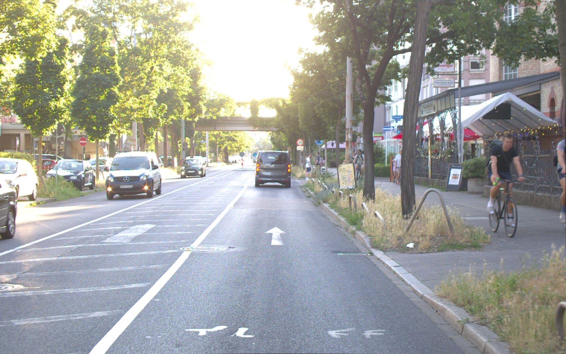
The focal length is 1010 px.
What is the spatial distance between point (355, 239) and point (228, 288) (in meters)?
8.29

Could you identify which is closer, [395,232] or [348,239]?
[395,232]

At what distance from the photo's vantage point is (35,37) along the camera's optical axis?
104 ft

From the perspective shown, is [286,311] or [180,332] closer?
[180,332]

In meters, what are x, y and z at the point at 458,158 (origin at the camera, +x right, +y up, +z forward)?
(6.77, 0.56, 38.55)

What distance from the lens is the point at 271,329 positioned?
29.9 feet

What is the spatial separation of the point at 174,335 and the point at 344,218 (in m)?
18.2

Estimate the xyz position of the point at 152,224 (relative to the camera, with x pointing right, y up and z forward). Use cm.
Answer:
(-292, -116, 2297)

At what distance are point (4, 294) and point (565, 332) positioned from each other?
20.5ft

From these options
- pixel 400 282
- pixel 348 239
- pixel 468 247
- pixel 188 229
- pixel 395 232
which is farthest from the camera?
pixel 188 229

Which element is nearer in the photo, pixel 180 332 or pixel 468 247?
pixel 180 332

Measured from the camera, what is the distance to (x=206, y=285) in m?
12.2

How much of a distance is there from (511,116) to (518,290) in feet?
99.3

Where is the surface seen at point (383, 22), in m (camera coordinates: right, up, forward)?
(3.09, 4.50, 30.37)

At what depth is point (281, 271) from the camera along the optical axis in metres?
13.8

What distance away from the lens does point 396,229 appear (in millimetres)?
18561

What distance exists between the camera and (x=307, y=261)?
15587 mm

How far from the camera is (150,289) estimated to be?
38.1 ft

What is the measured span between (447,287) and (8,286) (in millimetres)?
5050

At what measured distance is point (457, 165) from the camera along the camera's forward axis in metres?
38.6

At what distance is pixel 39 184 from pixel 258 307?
26.7 meters

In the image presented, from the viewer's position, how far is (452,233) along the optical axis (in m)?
18.0

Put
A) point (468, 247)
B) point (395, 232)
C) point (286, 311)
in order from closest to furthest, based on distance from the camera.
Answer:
point (286, 311)
point (468, 247)
point (395, 232)
